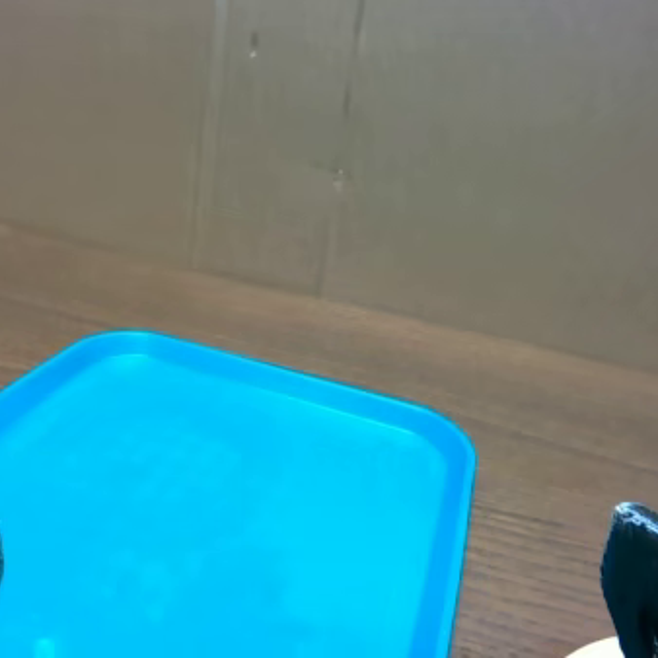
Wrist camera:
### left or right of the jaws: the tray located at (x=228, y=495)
left

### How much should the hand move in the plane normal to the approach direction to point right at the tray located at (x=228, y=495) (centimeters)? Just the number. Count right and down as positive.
(-4.2, 18.2)

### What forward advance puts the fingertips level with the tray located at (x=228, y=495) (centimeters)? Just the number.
21.6

